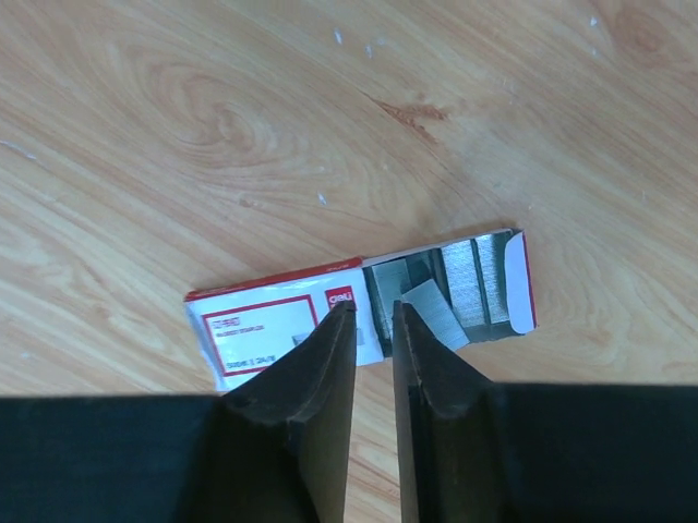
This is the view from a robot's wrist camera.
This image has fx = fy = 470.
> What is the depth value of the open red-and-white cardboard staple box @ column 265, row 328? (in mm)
I'd estimate 175 mm.
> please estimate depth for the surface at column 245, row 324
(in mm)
About 175 mm from the camera.
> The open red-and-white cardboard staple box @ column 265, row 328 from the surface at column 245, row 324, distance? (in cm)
It comes to 0.7 cm.
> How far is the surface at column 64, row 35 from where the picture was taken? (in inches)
About 6.3 in from the camera.
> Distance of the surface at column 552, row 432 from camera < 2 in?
yes
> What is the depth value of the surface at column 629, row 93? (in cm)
About 15.1 cm from the camera.
